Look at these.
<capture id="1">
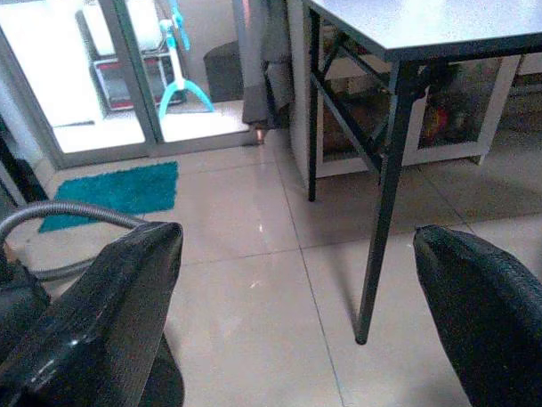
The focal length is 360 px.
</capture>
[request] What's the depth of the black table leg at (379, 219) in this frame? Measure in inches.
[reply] about 25.8 inches
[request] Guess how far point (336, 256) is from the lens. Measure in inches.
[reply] about 41.8 inches
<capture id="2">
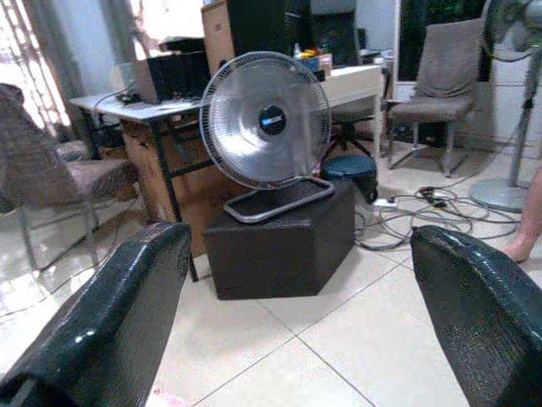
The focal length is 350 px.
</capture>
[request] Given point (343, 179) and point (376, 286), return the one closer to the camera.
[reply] point (376, 286)
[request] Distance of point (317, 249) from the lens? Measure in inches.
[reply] about 42.9 inches
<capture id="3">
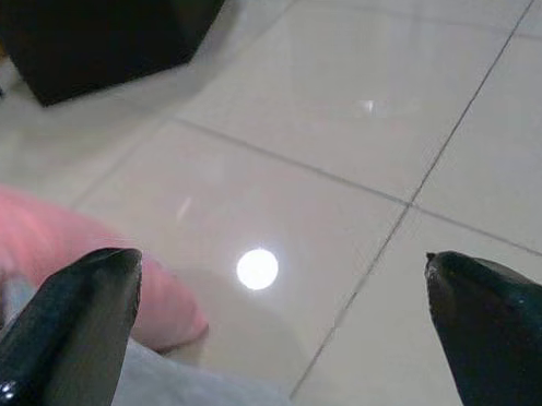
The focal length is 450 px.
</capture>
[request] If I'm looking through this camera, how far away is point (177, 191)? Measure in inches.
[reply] about 30.7 inches
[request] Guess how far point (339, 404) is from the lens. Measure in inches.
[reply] about 21.0 inches
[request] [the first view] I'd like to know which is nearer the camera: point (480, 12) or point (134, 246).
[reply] point (134, 246)
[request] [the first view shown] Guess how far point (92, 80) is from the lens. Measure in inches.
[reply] about 56.4 inches
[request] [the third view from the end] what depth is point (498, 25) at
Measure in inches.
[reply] about 18.3 inches
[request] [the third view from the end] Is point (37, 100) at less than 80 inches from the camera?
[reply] yes
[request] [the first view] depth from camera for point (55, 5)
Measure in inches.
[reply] about 49.7 inches
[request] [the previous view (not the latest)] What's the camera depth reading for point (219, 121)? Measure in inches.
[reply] about 40.9 inches
